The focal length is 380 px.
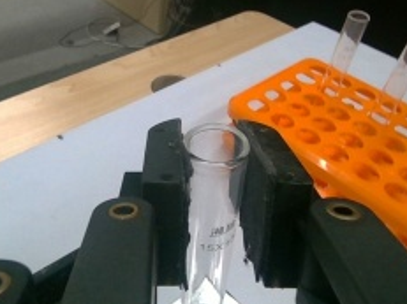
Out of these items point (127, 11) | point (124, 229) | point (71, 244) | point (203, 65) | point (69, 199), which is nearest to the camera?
point (124, 229)

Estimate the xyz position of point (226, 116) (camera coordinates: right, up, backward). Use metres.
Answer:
(0.021, 0.033, -0.364)

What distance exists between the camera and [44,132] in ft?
1.132

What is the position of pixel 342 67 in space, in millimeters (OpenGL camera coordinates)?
(107, 66, -307)

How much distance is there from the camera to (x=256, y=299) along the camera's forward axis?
0.777ft

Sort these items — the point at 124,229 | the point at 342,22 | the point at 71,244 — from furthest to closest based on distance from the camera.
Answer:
1. the point at 342,22
2. the point at 71,244
3. the point at 124,229

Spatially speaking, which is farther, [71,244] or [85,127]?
[85,127]

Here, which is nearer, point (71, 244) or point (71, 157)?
point (71, 244)

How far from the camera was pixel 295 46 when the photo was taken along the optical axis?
0.484 metres

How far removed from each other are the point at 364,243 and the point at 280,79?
0.279 metres

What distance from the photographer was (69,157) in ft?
0.981

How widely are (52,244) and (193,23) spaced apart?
4.392ft

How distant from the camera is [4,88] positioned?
1.413 meters

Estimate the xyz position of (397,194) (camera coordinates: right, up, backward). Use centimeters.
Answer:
(12.2, -2.7, -25.4)

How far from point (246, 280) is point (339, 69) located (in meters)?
0.178

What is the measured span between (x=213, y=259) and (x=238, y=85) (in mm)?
322

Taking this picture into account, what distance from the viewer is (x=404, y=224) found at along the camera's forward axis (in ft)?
0.778

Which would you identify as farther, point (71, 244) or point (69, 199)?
point (69, 199)

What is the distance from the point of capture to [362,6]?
109.0 centimetres

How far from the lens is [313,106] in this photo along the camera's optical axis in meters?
0.309

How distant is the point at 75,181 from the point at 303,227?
0.235 meters

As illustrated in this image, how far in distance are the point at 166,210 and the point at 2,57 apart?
1.770 metres

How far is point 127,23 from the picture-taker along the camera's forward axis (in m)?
1.904
